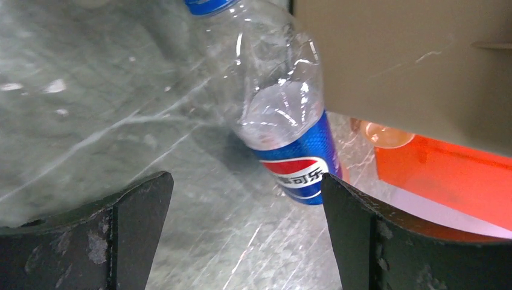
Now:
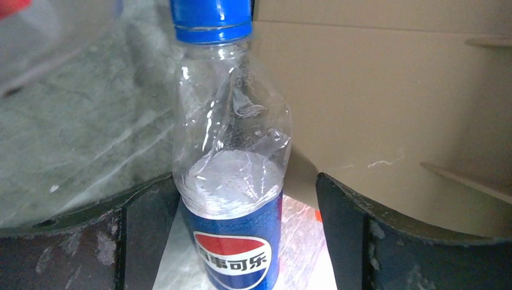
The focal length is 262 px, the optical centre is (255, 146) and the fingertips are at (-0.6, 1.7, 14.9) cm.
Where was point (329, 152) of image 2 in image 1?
[373, 58]
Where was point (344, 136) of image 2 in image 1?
[388, 39]
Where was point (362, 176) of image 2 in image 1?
[411, 72]
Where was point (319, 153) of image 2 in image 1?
[363, 62]
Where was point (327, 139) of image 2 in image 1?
[371, 47]
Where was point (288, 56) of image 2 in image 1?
out of view
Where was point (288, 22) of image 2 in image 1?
out of view
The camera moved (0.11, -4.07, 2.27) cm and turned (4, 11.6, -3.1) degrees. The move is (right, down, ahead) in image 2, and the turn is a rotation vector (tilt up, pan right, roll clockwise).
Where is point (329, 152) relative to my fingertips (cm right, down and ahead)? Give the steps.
In image 1: (373, 58)
Lens distortion: small
With the camera's turn undone = (373, 58) rotated by (-4, -11.6, 3.1) degrees = (316, 88)
Shift in y = 88 - 152 = -64 px
Pixels from centre = 88 - 146 = -58 px
Depth = (focal length * move down - pixels from centre * move ahead) / shift = (262 * (-4.07) - (-58) * 2.27) / (-64) = (-1066.34 - (-131.66)) / (-64) = -934.68 / (-64) = 14.6 cm
Right of the camera = (x - centre x) * depth / focal length = (329 - 255) * 14.6 / 262 = 4.1 cm
Down from the camera = (y - centre y) * depth / focal length = (152 - 146) * 14.6 / 262 = 0.3 cm
Offset = (right, down, depth) - fingertips = (4.1, 0.3, 14.6) - (-0.6, 1.7, 14.9) = (4.7, -1.4, -0.3) cm
Between the fingers? maybe
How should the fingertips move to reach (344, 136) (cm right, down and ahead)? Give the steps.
In image 1: (388, 39)
Lens distortion: small
With the camera's turn undone = (388, 39) rotated by (-4, -11.6, 3.1) degrees = (329, 72)
Shift in y = 72 - 136 = -64 px
Pixels from centre = 72 - 146 = -74 px
Depth = (focal length * move down - pixels from centre * move ahead) / shift = (262 * (-4.07) - (-74) * 2.27) / (-64) = (-1066.34 - (-167.98)) / (-64) = -898.36 / (-64) = 14.0 cm
Right of the camera = (x - centre x) * depth / focal length = (344 - 255) * 14.0 / 262 = 4.8 cm
Down from the camera = (y - centre y) * depth / focal length = (136 - 146) * 14.0 / 262 = -0.5 cm
Offset = (right, down, depth) - fingertips = (4.8, -0.5, 14.0) - (-0.6, 1.7, 14.9) = (5.4, -2.2, -0.9) cm
Between the fingers? no
